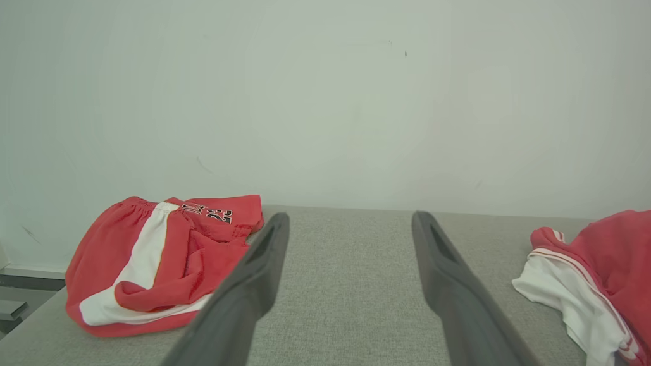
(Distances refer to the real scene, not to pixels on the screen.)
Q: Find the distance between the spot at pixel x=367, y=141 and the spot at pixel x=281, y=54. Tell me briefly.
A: 22.5 cm
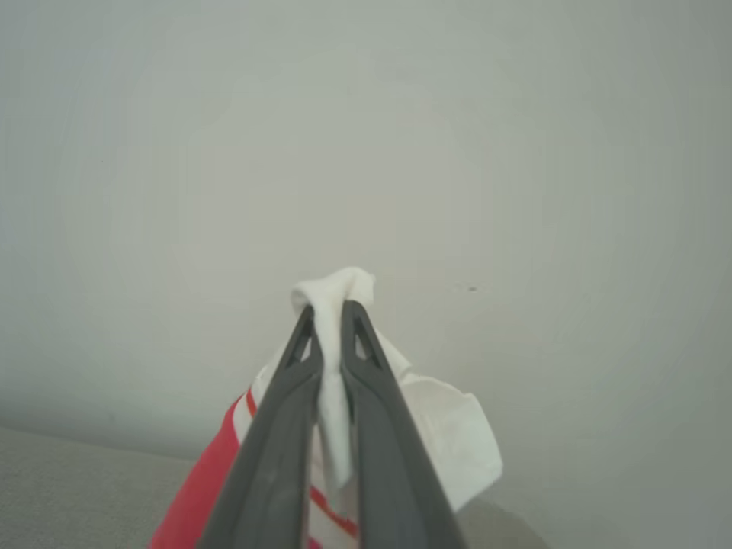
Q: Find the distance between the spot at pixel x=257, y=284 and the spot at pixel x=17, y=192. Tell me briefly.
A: 26.1 cm
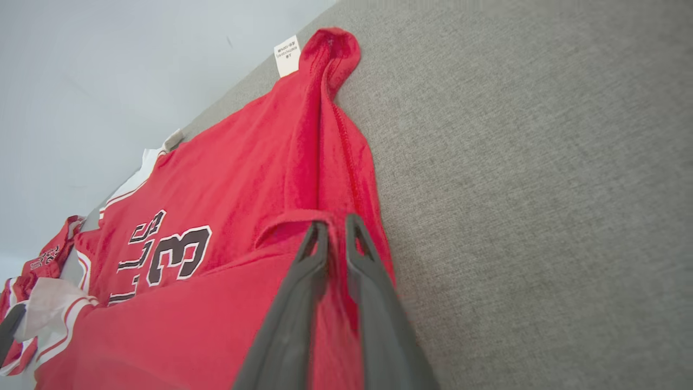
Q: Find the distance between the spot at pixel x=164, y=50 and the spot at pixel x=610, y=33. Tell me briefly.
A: 57.0 cm
